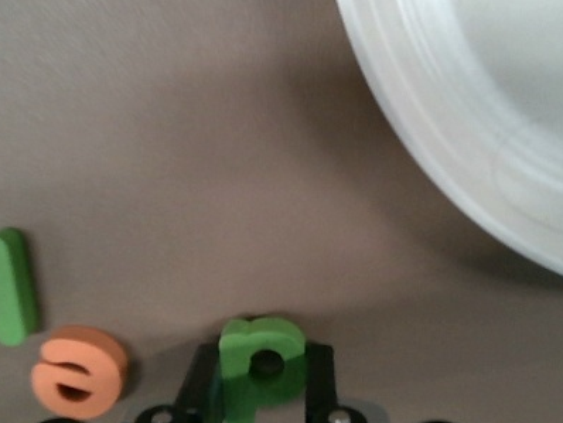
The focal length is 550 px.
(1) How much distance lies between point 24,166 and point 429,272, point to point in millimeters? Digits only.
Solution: 116
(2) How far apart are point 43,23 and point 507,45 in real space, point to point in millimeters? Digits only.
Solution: 118
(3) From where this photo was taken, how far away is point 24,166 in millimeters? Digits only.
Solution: 150
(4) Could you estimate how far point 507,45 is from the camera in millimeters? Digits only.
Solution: 134
